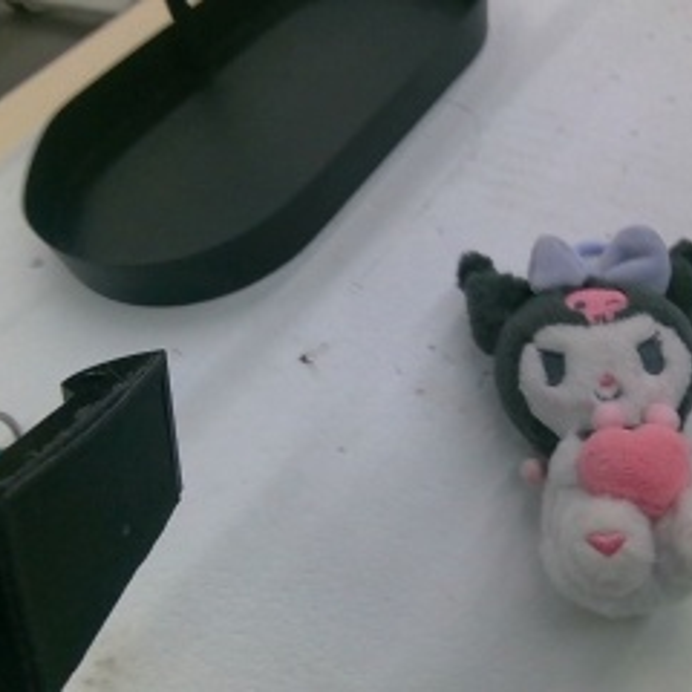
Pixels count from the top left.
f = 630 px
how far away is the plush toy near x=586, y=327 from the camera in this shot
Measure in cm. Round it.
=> That's 19 centimetres.
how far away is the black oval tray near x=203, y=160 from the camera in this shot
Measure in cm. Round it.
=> That's 33 centimetres.
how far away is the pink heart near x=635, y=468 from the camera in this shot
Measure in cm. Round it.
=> That's 16 centimetres.
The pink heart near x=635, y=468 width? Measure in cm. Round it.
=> Somewhere near 3 centimetres.
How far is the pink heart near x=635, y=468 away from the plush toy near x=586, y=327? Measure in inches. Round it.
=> About 2 inches.
